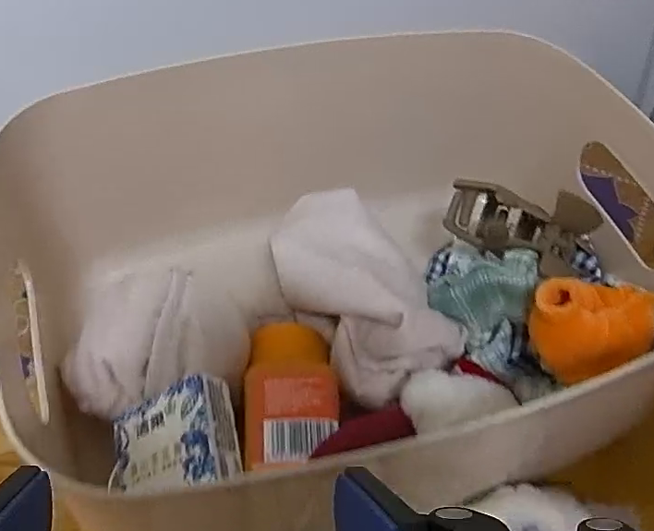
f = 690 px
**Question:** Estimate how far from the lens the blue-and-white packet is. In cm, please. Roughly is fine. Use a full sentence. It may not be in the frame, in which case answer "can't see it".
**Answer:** From the lens, the blue-and-white packet is about 24 centimeters away.

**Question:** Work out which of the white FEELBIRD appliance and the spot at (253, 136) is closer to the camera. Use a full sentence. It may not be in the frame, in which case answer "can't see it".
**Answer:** can't see it

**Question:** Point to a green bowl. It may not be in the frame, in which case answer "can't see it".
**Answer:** can't see it

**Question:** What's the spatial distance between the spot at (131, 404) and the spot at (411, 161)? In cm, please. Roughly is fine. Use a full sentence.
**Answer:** Measured point to point, the spot at (131, 404) and the spot at (411, 161) are 20 centimeters apart.

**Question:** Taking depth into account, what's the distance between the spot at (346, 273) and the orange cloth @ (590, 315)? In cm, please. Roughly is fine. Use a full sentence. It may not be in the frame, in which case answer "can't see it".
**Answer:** As the crow flies, the spot at (346, 273) to the orange cloth @ (590, 315) is 10 centimeters.

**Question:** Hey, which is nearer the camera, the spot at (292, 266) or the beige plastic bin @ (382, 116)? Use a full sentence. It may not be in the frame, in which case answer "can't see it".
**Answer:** In this photo, of the spot at (292, 266) and the beige plastic bin @ (382, 116), the one closer to the camera is the spot at (292, 266).

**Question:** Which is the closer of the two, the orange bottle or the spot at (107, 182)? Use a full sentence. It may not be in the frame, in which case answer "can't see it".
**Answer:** The nearer to the camera, of the orange bottle and the spot at (107, 182), is the orange bottle.

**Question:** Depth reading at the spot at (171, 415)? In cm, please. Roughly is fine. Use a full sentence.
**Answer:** The camera sees the spot at (171, 415) at a depth of 25 centimeters.

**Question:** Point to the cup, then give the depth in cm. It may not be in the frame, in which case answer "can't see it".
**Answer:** can't see it

